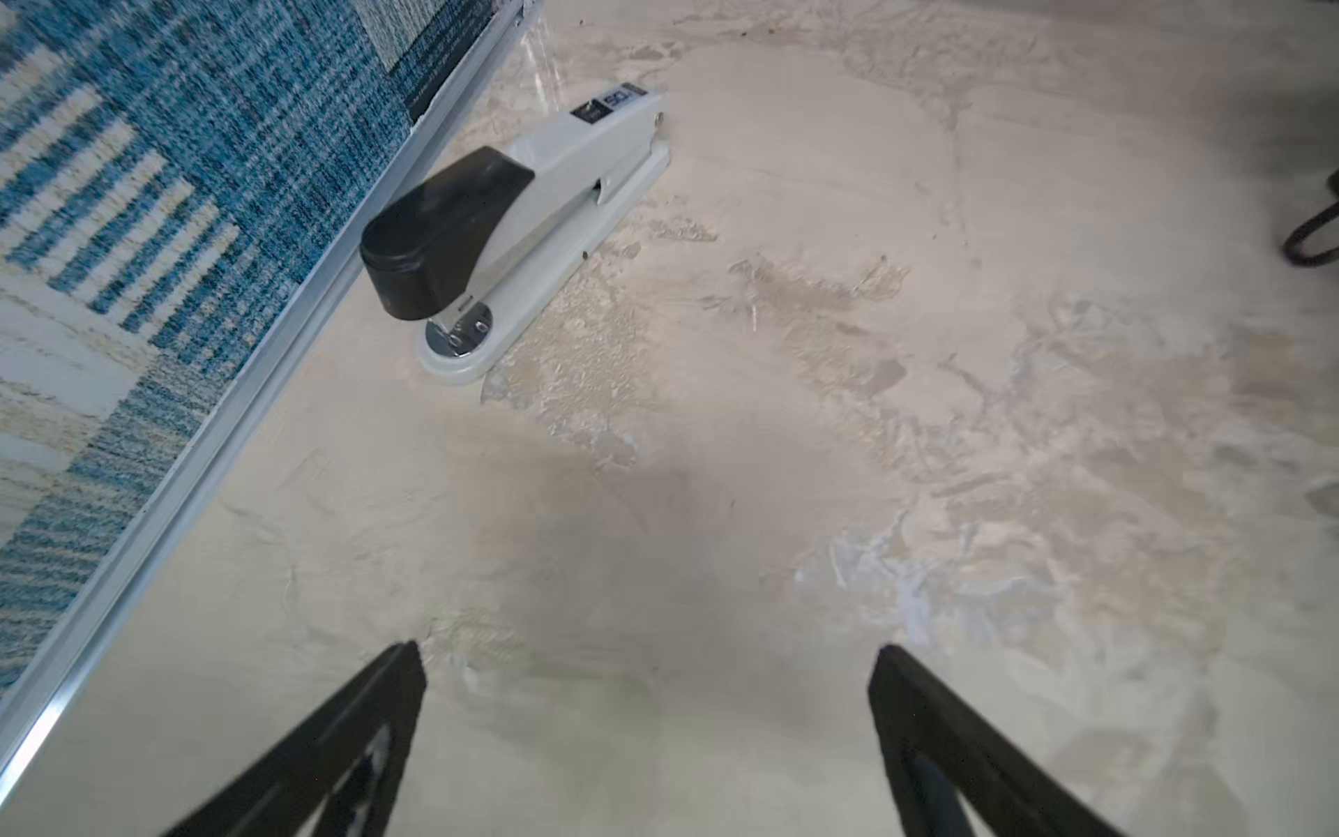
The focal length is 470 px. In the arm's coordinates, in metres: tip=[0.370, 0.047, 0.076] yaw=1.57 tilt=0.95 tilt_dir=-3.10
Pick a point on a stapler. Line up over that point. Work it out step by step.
Stapler: at (471, 251)
Spot straight below the gripper: (659, 669)
Offset right in the image ≈ -0.062 m
Offset up in the image ≈ 0.122 m
Image right, in the arm's axes = (cos(yaw), sin(yaw)) = (cos(1.57), sin(1.57)) = (0.001, 1.000)
Image up, in the arm's axes = (-sin(yaw), cos(yaw)) = (-1.000, 0.001)
Move = offset right × image right + offset up × image up = -0.062 × (0.001, 1.000) + 0.122 × (-1.000, 0.001) = (-0.122, -0.062) m
Goal = tip + move = (0.370, 0.047) + (-0.122, -0.062) = (0.248, -0.015) m
Length of the move = √((-0.122)² + (-0.062)²) = 0.137 m
Lined up already (within 0.02 m)? 0.137 ≥ 0.02, so no
